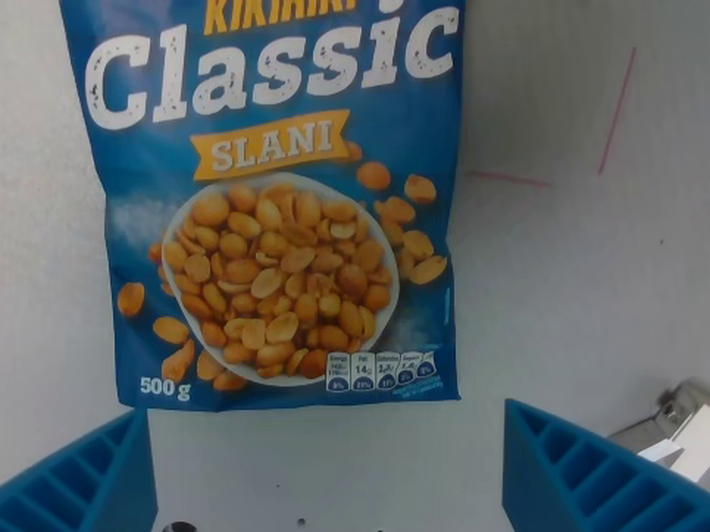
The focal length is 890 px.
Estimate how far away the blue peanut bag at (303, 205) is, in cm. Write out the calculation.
Physical size ≈ 12.1 cm
Edge pixels: (108, 205), (450, 205)
Apparent size = 450 - 108 = 342 px
Depth = focal length × physical size / apparent size = 890 × 12.1 / 342 = 31.5 cm
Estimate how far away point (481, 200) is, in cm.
34.5
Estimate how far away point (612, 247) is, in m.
0.353
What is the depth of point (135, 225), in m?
0.319
